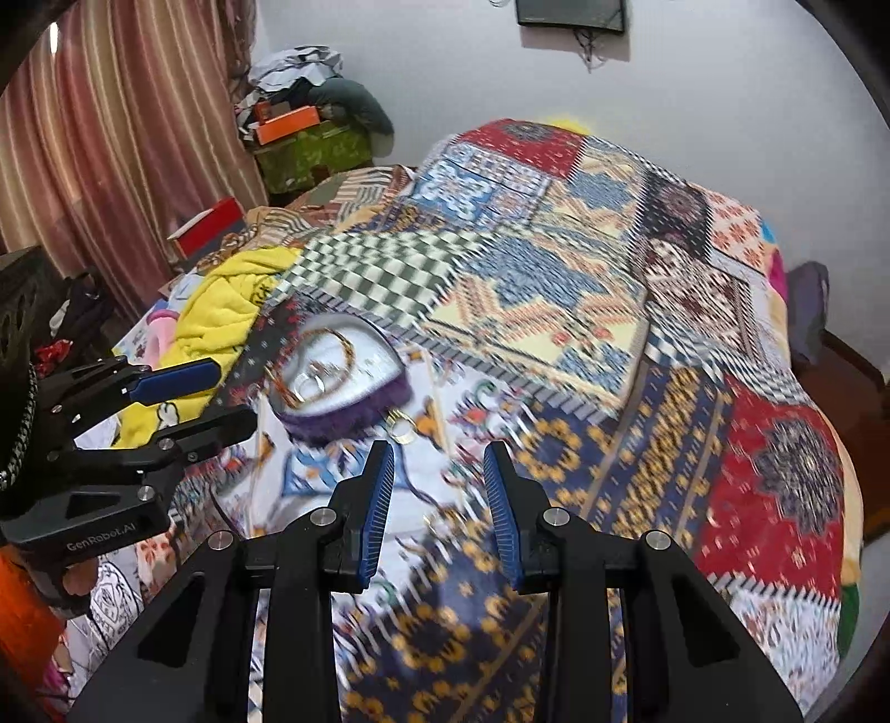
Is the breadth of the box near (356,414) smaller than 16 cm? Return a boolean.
true
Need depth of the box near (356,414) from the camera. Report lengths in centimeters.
about 22.4 cm
